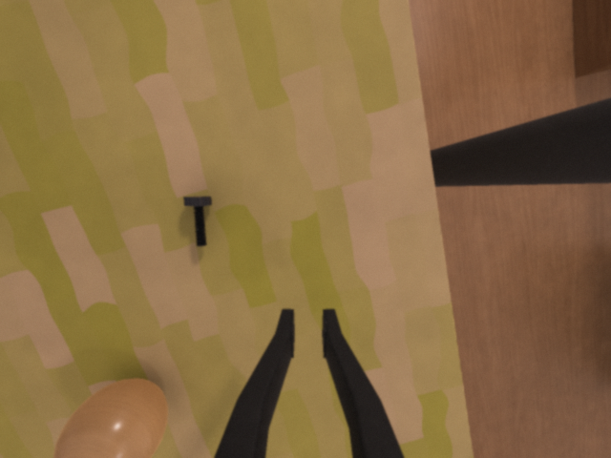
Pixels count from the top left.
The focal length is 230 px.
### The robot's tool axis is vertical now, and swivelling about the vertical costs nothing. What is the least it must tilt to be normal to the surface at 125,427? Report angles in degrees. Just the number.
63

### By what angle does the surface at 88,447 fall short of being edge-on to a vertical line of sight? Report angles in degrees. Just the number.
54

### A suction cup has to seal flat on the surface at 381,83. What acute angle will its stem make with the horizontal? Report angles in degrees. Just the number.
90

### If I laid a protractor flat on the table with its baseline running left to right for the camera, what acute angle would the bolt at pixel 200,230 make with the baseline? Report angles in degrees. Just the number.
90

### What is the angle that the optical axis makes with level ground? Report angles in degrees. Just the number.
80

